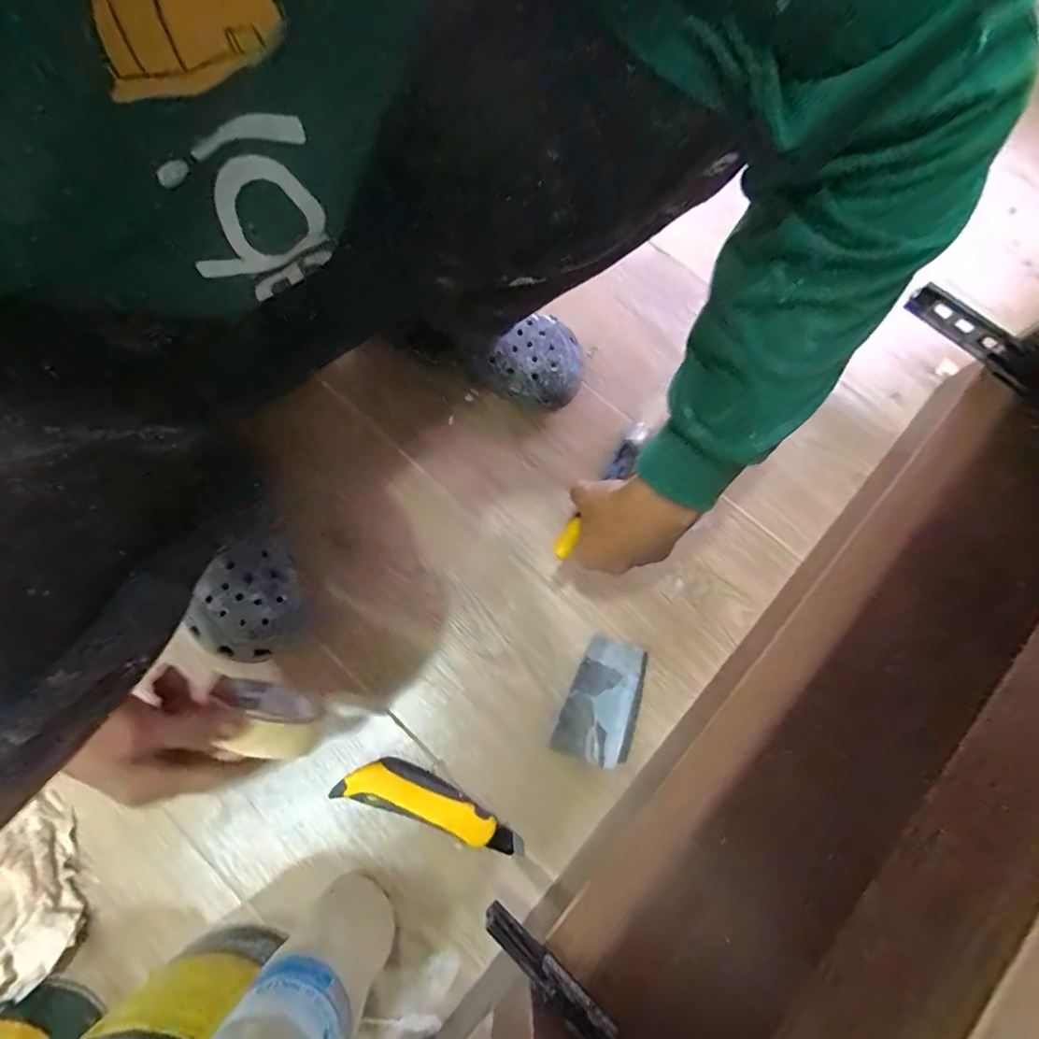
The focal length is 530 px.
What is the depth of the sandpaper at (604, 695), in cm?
51.7
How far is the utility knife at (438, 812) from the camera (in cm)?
49.2
